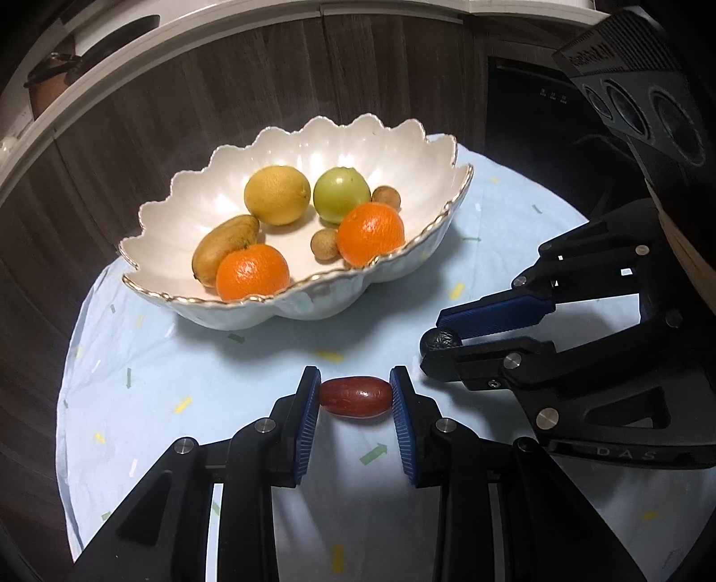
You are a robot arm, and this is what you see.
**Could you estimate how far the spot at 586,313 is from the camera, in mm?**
approximately 144 millimetres

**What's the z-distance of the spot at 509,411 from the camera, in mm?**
approximately 120 millimetres

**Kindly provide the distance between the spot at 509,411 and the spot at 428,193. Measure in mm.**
approximately 172 millimetres

